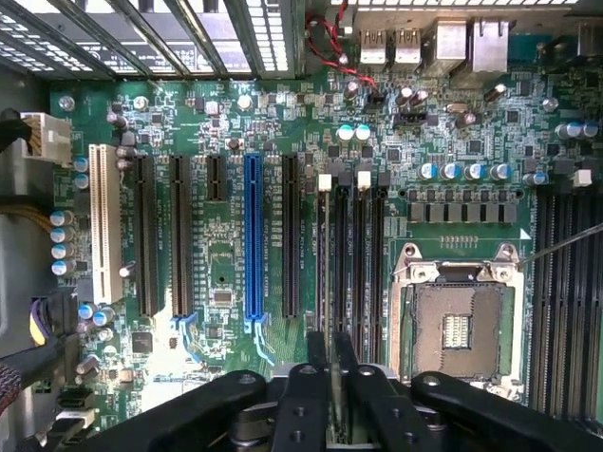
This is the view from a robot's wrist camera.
For pixel (x=27, y=407) versus pixel (x=292, y=406), the deeper object is pixel (x=27, y=407).
Looking through the camera, pixel (x=412, y=211) is about twenty-one centimetres away.
Measured from the camera, pixel (x=214, y=241) sits behind pixel (x=374, y=374) by ten centimetres.
Of the bare processor socket at (x=458, y=330) and pixel (x=52, y=44), the more distant from the viewpoint is the bare processor socket at (x=458, y=330).
Along the camera's viewing axis, pixel (x=373, y=339) is twenty-one centimetres out.
